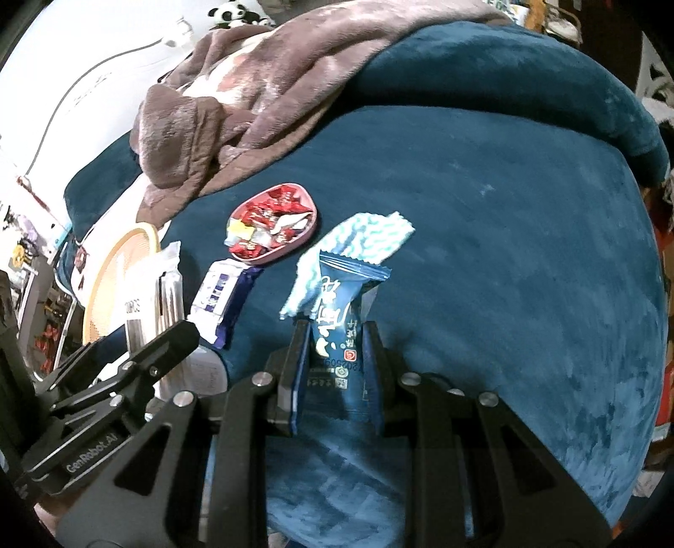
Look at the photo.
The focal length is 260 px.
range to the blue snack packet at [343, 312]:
4.3 inches
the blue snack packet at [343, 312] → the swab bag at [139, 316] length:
4.7 inches
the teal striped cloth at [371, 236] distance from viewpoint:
12.6 inches
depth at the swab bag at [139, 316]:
4.7 inches
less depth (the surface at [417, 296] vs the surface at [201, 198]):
The surface at [417, 296]
